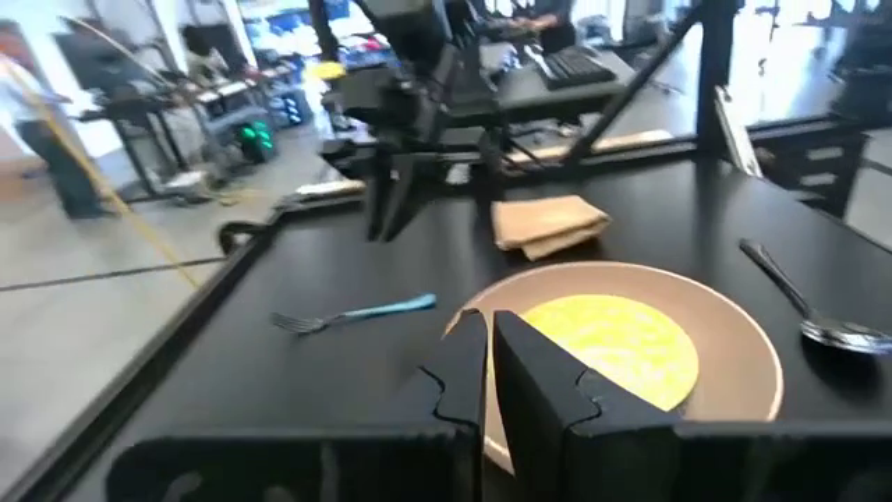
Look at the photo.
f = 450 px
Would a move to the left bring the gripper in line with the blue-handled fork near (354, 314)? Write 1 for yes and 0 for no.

1

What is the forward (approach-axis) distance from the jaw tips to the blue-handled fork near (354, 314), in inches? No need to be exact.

13

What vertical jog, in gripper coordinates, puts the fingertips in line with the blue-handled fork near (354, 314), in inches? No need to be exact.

down 7

